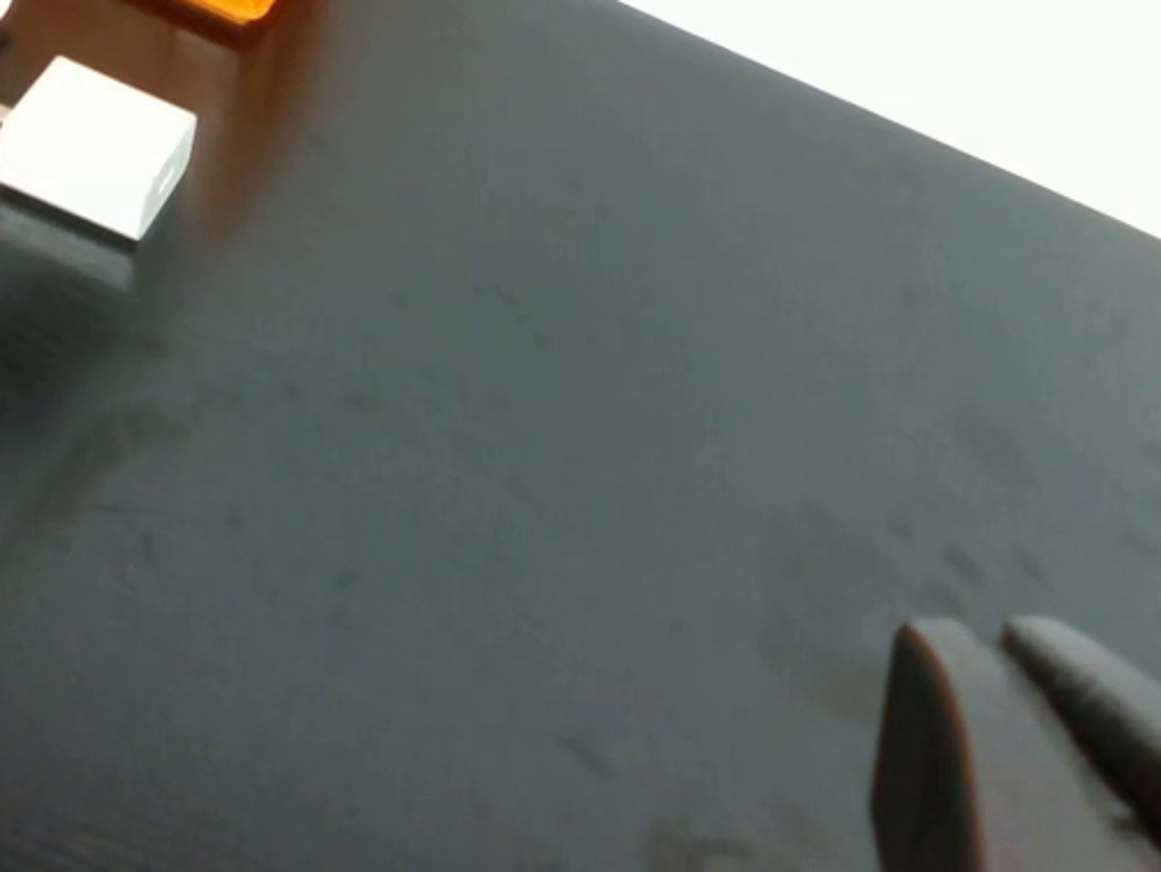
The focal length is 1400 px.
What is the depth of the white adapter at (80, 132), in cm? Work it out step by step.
Actual size ≈ 5.1 cm
Opposite edges: (50, 204), (105, 74)
Size in the image = √((105 - 50)² + (204 - 74)²) = 141 px
Distance = focal length × actual size / size in the image = 1400 × 5.1 / 141 = 50.6 cm
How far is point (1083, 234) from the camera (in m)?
0.68
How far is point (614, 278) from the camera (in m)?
0.56
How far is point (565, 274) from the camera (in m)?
0.56
